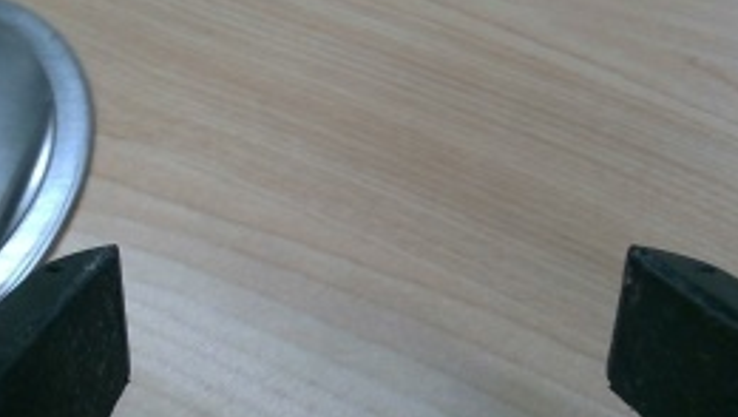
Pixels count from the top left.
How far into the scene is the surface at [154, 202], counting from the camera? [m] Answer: The camera is 0.156 m from the surface at [154, 202].
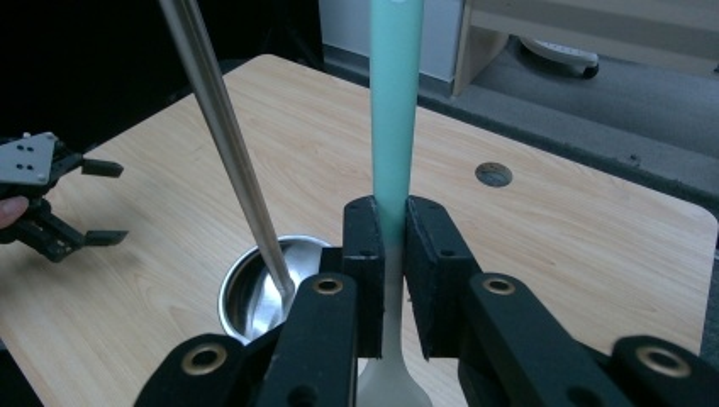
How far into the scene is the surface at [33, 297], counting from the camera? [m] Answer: The camera is 0.414 m from the surface at [33, 297].
